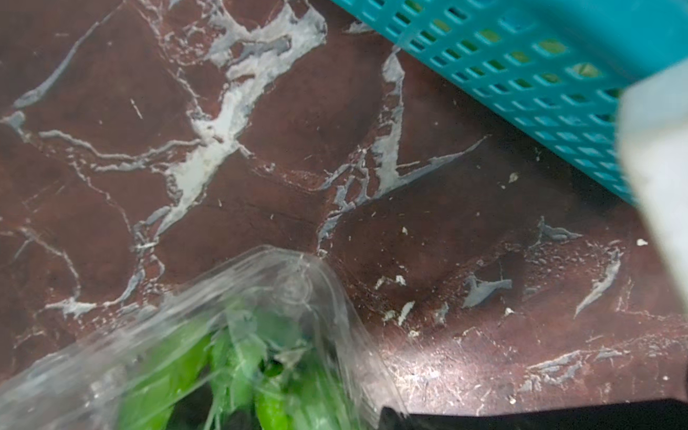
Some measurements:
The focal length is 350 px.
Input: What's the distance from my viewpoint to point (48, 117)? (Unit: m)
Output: 0.134 meters.
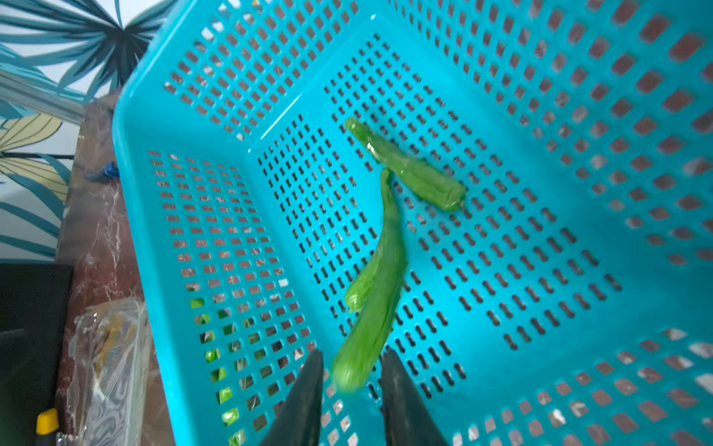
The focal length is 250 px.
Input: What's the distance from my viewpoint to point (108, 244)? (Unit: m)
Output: 0.392 meters.
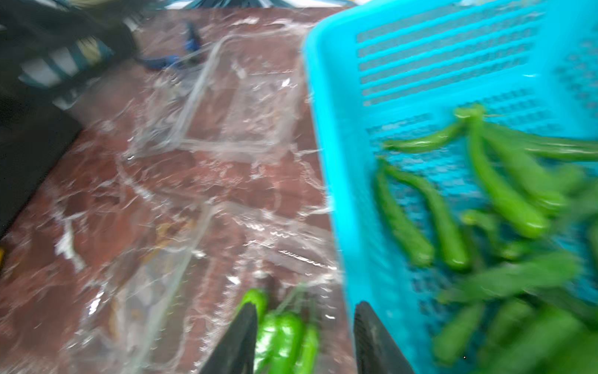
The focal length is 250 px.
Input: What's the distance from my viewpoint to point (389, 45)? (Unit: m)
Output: 0.232 meters.
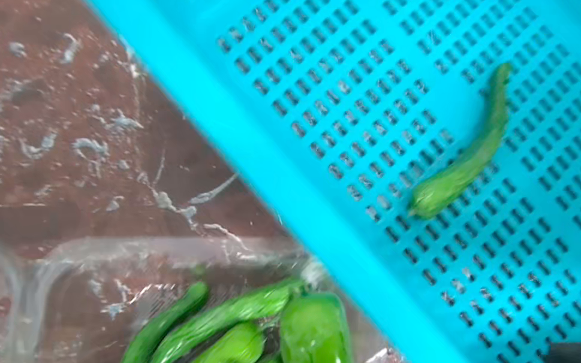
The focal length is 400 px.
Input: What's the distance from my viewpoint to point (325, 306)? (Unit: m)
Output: 0.087 meters.
